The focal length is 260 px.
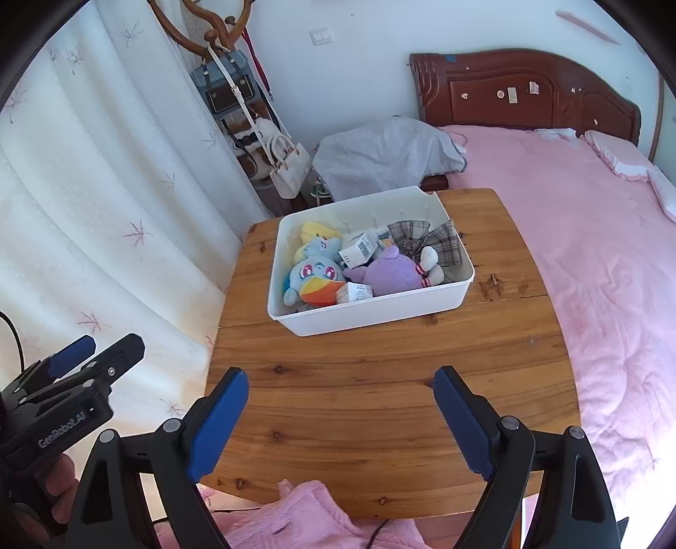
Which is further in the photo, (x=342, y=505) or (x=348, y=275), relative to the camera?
(x=348, y=275)

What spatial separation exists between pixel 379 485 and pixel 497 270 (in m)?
0.397

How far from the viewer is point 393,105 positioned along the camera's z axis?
91.2 cm

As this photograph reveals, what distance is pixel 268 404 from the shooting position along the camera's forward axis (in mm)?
388

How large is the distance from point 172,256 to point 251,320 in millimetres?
206

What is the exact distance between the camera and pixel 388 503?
0.267 meters

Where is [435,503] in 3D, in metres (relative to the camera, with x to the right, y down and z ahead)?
(0.125, 0.270, 0.250)

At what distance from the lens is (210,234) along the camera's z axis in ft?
1.807

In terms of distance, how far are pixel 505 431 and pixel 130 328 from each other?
0.486 m

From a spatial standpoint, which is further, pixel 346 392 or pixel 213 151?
pixel 213 151

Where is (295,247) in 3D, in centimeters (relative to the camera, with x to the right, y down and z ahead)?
(-8.9, -10.0, 50.0)

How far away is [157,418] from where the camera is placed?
37.8 centimetres

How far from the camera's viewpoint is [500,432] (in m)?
0.065

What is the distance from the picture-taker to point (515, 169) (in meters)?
0.683

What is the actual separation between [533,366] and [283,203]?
100.4 cm

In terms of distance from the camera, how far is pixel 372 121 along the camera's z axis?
97.8 cm

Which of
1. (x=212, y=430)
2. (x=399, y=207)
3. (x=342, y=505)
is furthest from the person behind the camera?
(x=399, y=207)
